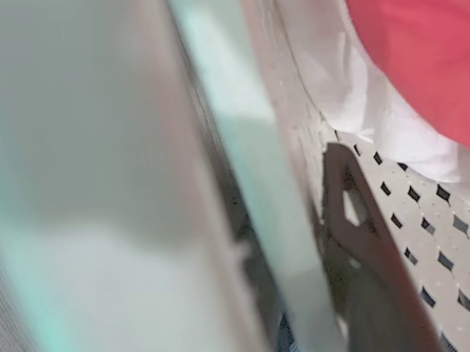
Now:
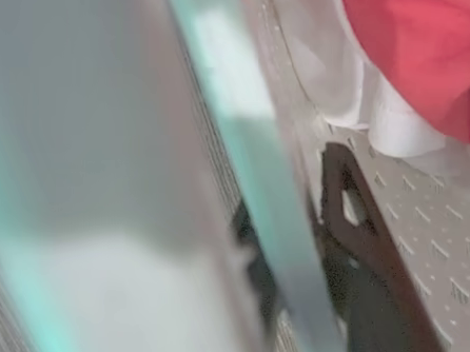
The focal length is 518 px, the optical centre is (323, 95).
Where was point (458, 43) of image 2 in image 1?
moved
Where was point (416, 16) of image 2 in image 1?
moved
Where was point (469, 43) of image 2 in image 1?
moved
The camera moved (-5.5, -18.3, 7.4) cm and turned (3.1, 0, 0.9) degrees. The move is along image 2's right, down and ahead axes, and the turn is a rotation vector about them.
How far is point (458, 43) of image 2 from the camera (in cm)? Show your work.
Same point in image 1: it moved, so can't triangulate
Depth ≈ 15.5 cm
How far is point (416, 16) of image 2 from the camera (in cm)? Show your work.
Same point in image 1: it moved, so can't triangulate
Depth ≈ 14.6 cm
